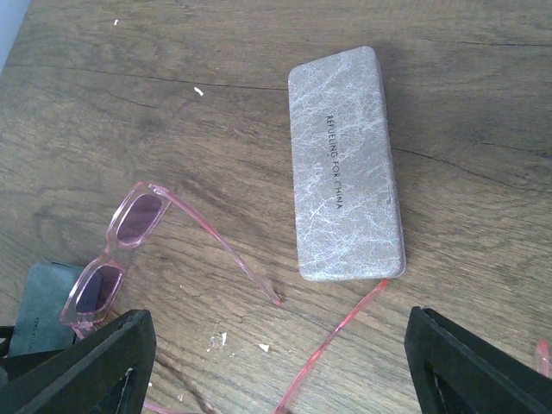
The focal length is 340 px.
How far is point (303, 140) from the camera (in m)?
0.24
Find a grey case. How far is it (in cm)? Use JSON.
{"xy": [348, 215], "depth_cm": 21.6}
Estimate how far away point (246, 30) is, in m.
0.33
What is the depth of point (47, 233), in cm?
38.6
